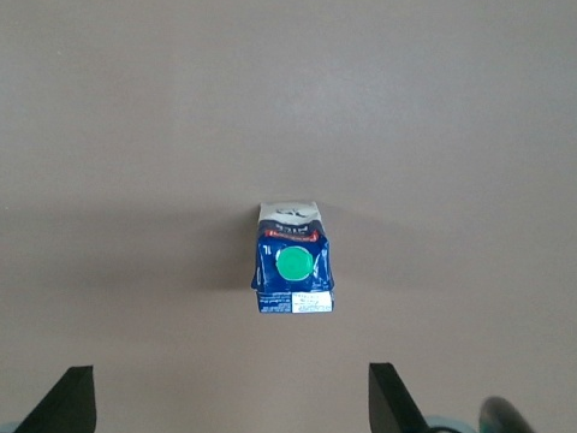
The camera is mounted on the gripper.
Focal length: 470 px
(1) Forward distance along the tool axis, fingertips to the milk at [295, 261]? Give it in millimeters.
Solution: 269 mm ahead.
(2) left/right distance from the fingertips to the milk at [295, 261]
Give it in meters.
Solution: 0.044 m right to line up with the milk at [295, 261].
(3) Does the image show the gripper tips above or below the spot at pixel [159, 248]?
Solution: In the image, the gripper tips are below the spot at pixel [159, 248].
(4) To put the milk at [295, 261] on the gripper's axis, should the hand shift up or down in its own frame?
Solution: For pointing at the milk at [295, 261], the required vertical shift in the gripper frame is down.
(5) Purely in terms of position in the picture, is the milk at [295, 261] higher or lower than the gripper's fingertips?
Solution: In the picture, the milk at [295, 261] appears higher than the gripper's fingertips.
